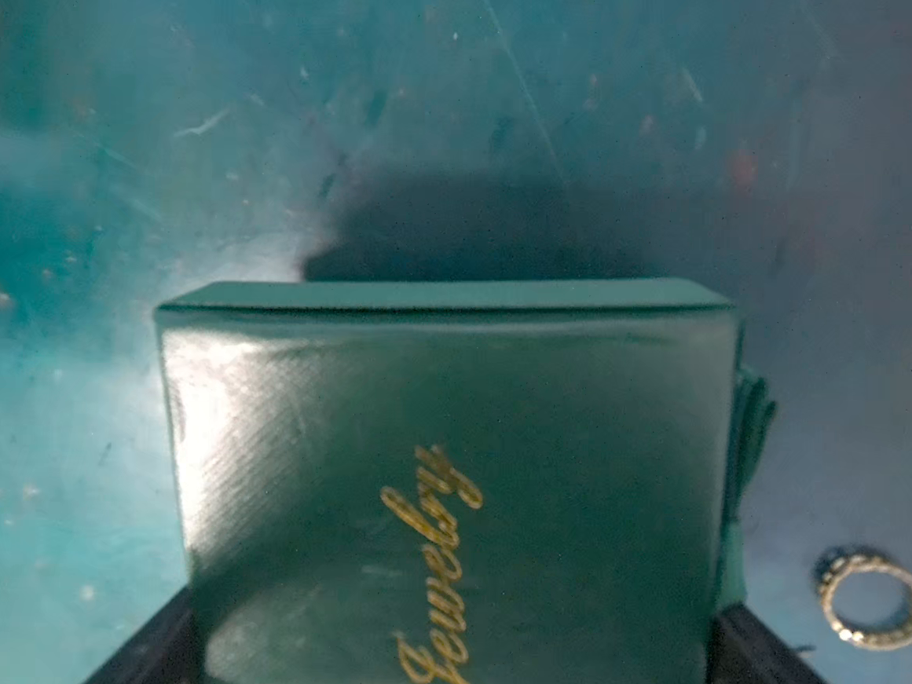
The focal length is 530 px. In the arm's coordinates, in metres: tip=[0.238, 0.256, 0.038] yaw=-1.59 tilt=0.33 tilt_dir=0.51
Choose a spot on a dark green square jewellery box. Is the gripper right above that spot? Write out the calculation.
Dark green square jewellery box: pixel (461, 463)
Where the gripper would land: (464, 632)
Gap right in the picture ≈ 0.000 m
Gap up in the picture ≈ 0.035 m
Picture right, in the arm's axes = (cos(yaw), sin(yaw)) = (cos(-1.59), sin(-1.59)) = (-0.019, -1.000)
Picture up, in the arm's axes = (-sin(yaw), cos(yaw)) = (1.000, -0.019)
Move = gap right × picture right + gap up × picture up = 0.000 × (-0.019, -1.000) + 0.035 × (1.000, -0.019) = (0.035, -0.001) m
Goal = tip + move = (0.238, 0.256) + (0.035, -0.001) = (0.273, 0.255) m
Distance to move = √(0.035² + (-0.001)²) = 0.035 m
Lined up (within 0.02 m)? 0.035 ≥ 0.02, so no
